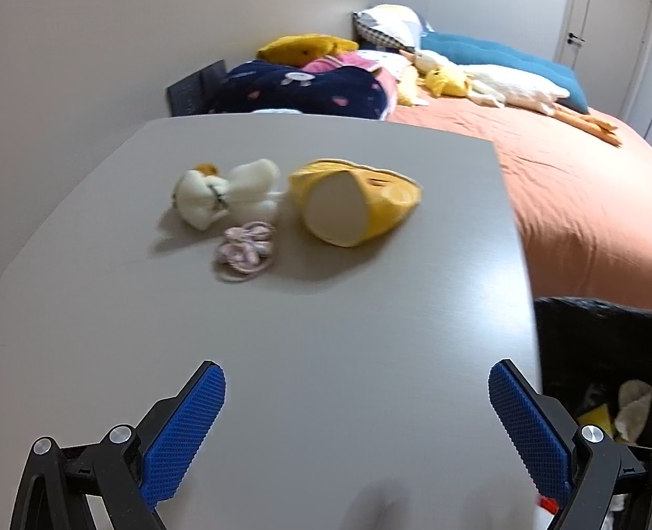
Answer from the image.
How far does the camera sit from point 261,412?
A: 149 mm
B: 943 mm
C: 276 mm
D: 510 mm
A: 149 mm
In the actual world, point 511,94 is how far from point 261,412?
A: 1585 mm
B: 3655 mm
C: 2407 mm
A: 1585 mm
Find the depth of point 189,152.
A: 987 mm
B: 575 mm
C: 335 mm
C: 335 mm
Is point 298,50 or is point 385,32 the farther one from the camera?
A: point 385,32
B: point 298,50
A: point 385,32
If you measured from the camera, how much farther would point 573,53 be than point 392,115?
A: 1156 mm
B: 724 mm
B: 724 mm
how far point 385,32 from point 392,115
A: 1557 mm
B: 769 mm
C: 541 mm
D: 1094 mm
B: 769 mm
